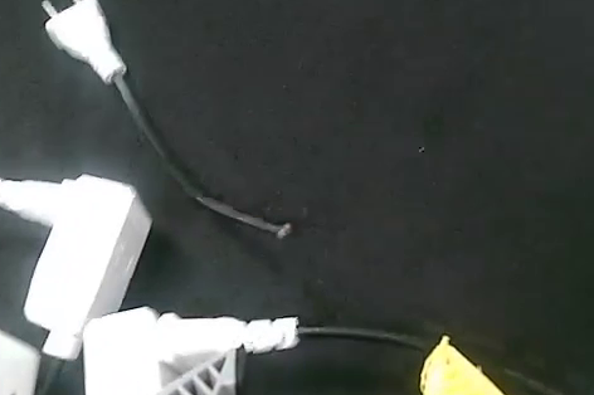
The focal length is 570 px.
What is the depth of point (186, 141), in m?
0.224
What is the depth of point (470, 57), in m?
0.227
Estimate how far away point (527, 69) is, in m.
0.221
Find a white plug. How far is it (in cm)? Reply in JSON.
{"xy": [77, 29], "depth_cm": 24.8}
